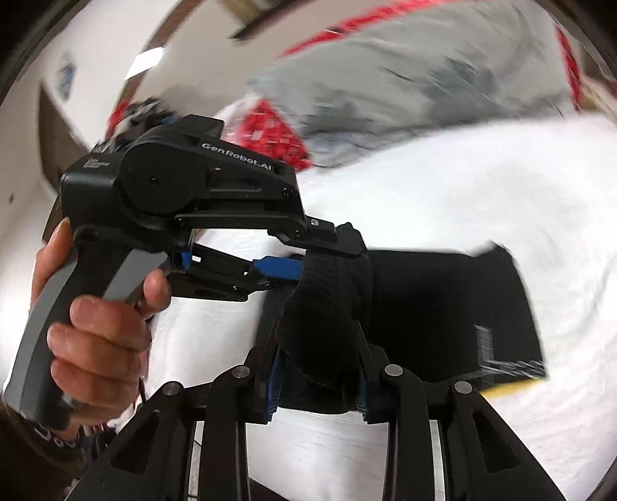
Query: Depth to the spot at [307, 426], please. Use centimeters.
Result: 17.3
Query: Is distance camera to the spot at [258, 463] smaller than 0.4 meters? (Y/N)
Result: Y
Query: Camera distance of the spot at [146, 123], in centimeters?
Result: 67.8
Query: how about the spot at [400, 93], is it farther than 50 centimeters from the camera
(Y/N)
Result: N
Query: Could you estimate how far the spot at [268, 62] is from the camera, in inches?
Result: 23.3
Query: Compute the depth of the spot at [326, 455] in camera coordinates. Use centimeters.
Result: 15.0
